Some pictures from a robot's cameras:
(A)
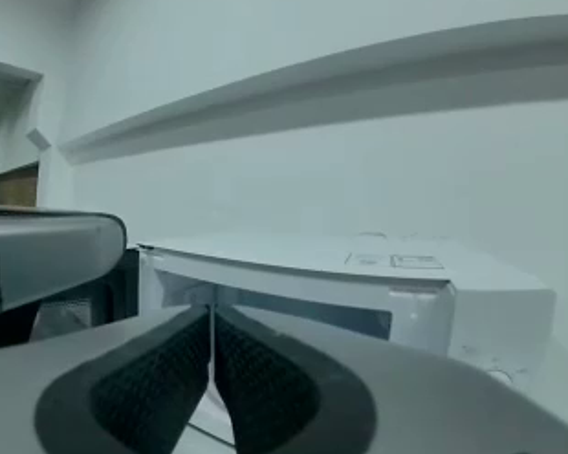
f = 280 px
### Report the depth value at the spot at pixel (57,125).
60.8 inches

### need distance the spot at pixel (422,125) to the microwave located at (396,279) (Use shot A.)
24.4 inches

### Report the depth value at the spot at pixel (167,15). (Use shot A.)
36.4 inches

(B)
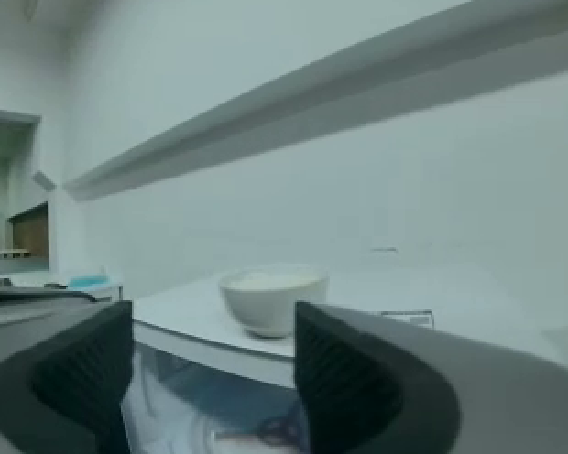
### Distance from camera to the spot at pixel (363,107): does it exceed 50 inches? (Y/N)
N

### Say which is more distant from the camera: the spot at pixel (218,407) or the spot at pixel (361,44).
the spot at pixel (361,44)

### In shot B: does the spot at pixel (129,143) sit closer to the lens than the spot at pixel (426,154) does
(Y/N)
N

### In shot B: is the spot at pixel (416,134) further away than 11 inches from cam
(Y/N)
Y

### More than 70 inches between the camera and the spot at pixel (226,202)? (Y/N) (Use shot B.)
N

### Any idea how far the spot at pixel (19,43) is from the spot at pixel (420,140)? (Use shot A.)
102.5 inches

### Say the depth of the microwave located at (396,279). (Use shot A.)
8.7 inches

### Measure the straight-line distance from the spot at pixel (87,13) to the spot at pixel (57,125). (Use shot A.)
36.9 inches

